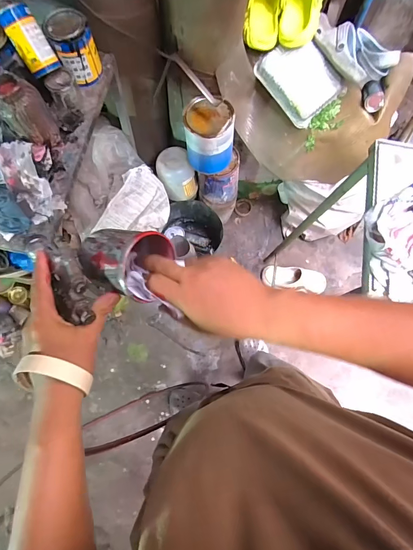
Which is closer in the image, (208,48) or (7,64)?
(7,64)

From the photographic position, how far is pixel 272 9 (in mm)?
938

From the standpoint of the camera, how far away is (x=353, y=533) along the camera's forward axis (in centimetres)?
20.5

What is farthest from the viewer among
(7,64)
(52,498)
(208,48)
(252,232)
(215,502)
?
(252,232)

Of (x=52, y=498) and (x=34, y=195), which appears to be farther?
(x=34, y=195)

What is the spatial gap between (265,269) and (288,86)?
76.1 cm

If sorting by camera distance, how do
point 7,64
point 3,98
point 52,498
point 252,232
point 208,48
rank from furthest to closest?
1. point 252,232
2. point 208,48
3. point 7,64
4. point 3,98
5. point 52,498

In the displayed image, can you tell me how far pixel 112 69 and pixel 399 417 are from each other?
1469 mm

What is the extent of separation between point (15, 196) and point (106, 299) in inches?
21.68

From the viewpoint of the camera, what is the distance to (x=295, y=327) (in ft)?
1.091

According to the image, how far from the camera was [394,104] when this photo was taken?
3.294 ft

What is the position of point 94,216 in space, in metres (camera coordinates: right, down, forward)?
(-0.419, -0.216, 1.224)

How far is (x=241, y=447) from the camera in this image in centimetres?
32.4

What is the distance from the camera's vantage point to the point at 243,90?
1078 millimetres

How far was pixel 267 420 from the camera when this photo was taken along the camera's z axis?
13.66 inches

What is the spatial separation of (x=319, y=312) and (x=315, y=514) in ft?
0.560

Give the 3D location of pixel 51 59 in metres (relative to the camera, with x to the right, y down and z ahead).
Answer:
(-0.362, -0.505, 0.770)

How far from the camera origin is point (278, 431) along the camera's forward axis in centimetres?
32.1

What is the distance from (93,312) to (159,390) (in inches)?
44.05

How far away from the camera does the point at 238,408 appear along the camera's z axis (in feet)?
1.297

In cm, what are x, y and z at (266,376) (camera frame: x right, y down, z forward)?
(12.4, 21.1, 68.1)

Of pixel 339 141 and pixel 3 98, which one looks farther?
pixel 339 141

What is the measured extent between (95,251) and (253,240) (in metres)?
1.241
